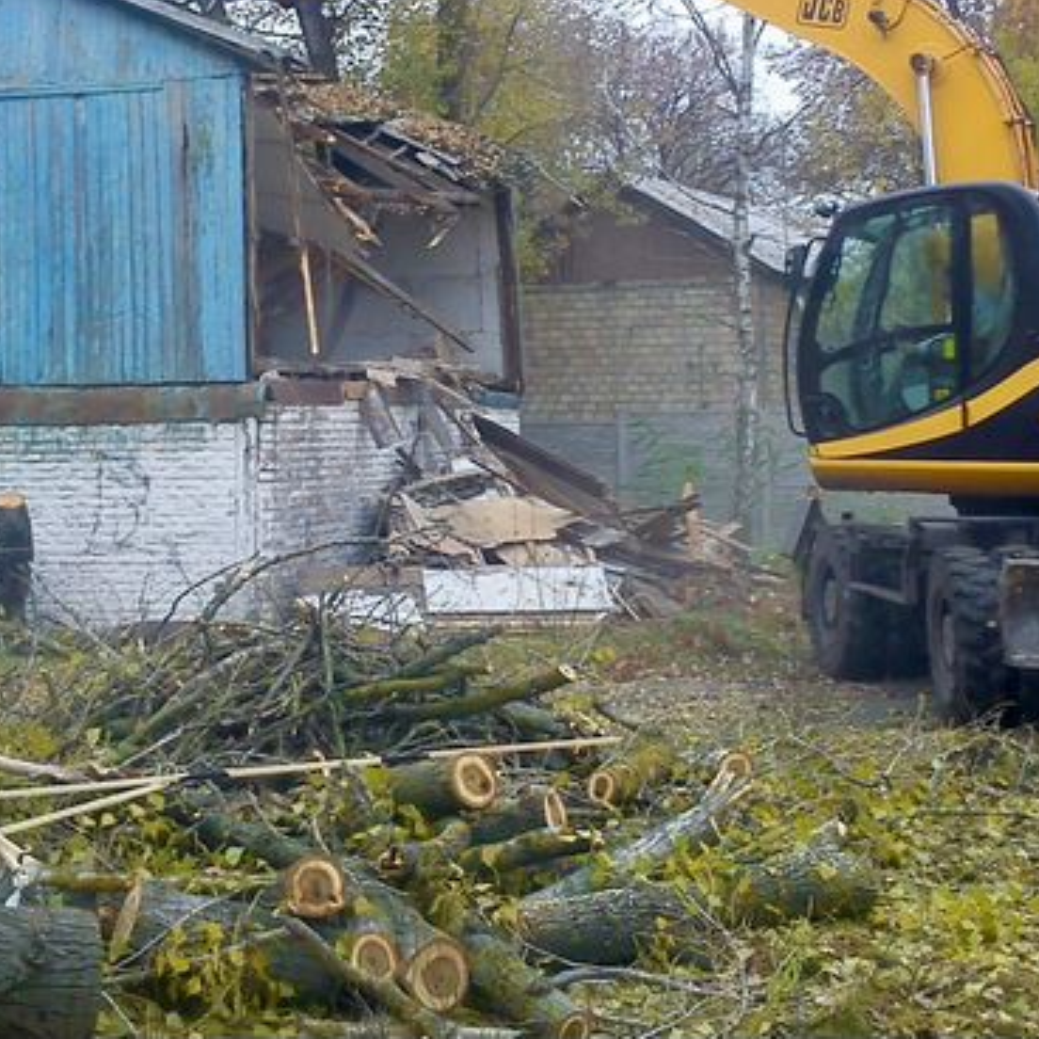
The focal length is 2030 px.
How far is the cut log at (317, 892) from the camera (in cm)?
553.9
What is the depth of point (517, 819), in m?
6.68
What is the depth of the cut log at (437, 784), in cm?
667.2
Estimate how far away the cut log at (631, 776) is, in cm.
732.8
